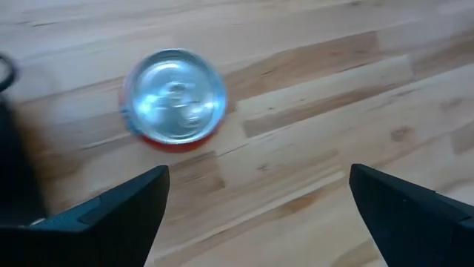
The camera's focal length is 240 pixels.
What forward distance along the approach axis separates the fingertips from the can at (173, 97)? Answer: 39 mm
Determine, in the wrist camera frame, whether the TCP must shift up or down to point straight at the can at (173, 97). Answer: up
How much do the fingers need to go left or right to get in line with the can at (173, 97)? Answer: left 47 mm
